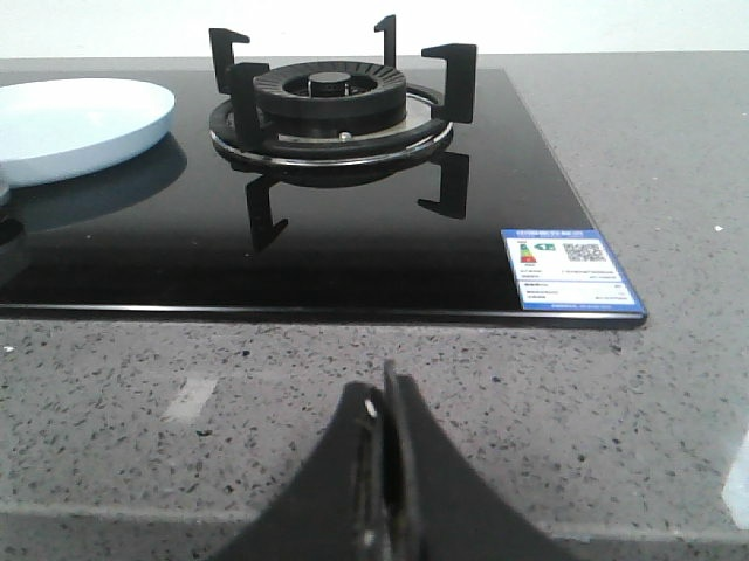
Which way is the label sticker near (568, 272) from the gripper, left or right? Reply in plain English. To reach the label sticker near (568, 272), the hand has to go right.
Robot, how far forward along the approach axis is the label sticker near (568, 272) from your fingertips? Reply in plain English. Along the tool axis, the label sticker near (568, 272) sits beyond the tool tip by 5.3 in.
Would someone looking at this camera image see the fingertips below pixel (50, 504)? No.
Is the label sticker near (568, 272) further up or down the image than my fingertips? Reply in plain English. In the image, the label sticker near (568, 272) appears further up.
